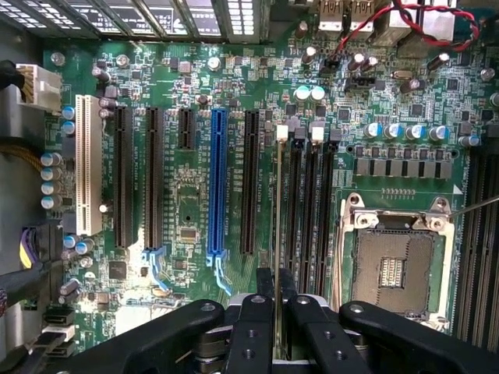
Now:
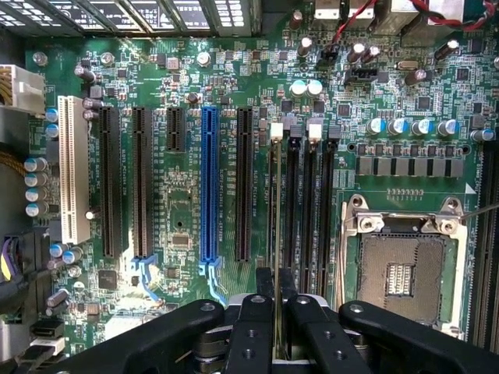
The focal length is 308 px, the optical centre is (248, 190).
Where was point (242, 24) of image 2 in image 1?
[251, 33]
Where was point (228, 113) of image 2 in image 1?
[236, 115]
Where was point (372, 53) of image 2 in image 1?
[370, 63]
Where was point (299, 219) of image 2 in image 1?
[300, 215]
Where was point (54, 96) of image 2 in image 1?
[71, 94]
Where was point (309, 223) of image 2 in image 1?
[310, 219]
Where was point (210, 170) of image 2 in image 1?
[219, 167]
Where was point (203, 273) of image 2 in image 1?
[210, 264]
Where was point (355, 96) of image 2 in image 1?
[354, 102]
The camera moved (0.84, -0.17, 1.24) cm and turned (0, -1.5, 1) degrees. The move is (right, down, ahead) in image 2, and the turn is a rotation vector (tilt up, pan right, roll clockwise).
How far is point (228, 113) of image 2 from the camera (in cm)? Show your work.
In image 1: (236, 115)
Lens distortion: small
With the camera's turn undone = (236, 115) rotated by (0, 1.5, -1) degrees = (243, 115)
Disparity in x = 243 - 228 = 15 px
Pixels from centre = 243 - 248 = -5 px
Depth = (focal length * move right - pixels from centre * move ahead) / disparity = (308 * 0.84 - (-5) * 1.24) / 15 = (258.72 - (-6.2)) / 15 = 264.92 / 15 = 17.7 cm
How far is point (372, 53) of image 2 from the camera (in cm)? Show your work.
In image 1: (370, 63)
Lens distortion: small
With the camera's turn undone = (370, 63) rotated by (0, 1.5, -1) degrees = (377, 59)
Disparity in y = 59 - 53 = 6 px, too small to triangulate
Estimated depth ≈ 16.3 cm
